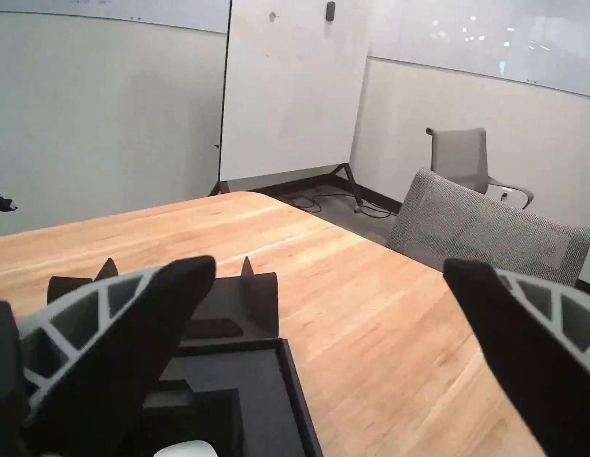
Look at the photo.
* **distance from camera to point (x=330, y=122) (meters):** 2.6
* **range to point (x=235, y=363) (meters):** 0.3
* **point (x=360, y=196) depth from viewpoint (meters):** 3.0
